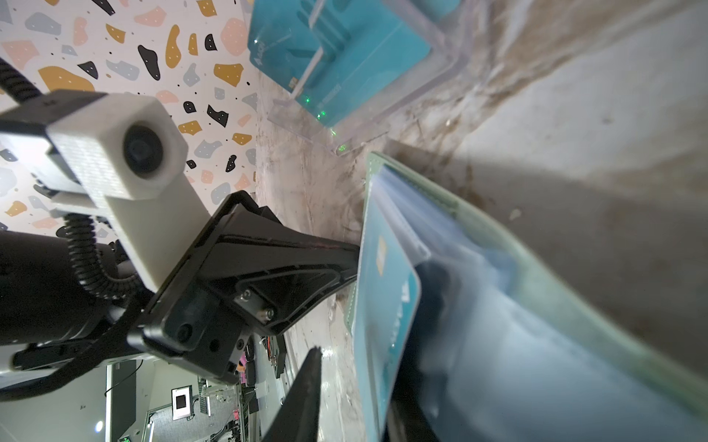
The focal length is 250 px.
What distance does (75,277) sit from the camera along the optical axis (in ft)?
0.461

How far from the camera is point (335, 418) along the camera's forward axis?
0.189m

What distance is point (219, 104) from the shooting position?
0.521 metres

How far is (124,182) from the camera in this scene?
3.63 inches

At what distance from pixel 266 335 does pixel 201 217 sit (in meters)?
0.080

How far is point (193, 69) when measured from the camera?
0.477 m

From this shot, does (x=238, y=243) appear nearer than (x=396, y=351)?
No

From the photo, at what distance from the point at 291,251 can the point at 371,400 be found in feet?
0.233

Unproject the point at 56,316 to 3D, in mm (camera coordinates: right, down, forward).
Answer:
(-158, 50, 134)

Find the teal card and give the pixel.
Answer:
(383,302)

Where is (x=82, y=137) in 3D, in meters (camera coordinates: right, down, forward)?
(-0.088, -0.025, 0.082)

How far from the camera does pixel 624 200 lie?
0.159 feet

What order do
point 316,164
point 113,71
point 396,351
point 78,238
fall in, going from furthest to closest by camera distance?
point 113,71
point 316,164
point 78,238
point 396,351

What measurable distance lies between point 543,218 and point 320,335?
19.1 cm

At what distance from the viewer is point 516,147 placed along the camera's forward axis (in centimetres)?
6.5

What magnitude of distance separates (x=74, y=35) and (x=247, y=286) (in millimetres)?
566

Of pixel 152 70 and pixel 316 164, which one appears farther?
pixel 152 70

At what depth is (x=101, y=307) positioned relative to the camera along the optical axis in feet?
0.489
